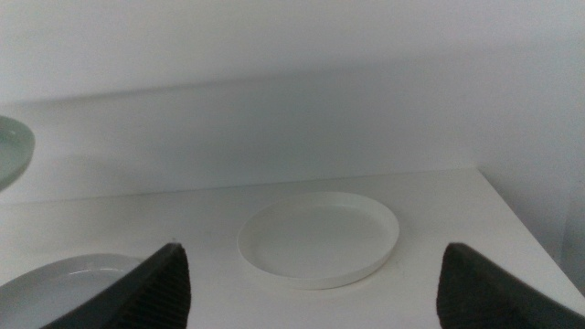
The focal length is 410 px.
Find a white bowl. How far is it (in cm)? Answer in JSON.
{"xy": [319, 239], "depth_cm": 47.8}
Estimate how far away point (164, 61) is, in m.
0.594
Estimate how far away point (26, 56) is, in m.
0.605
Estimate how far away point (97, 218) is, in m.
0.610
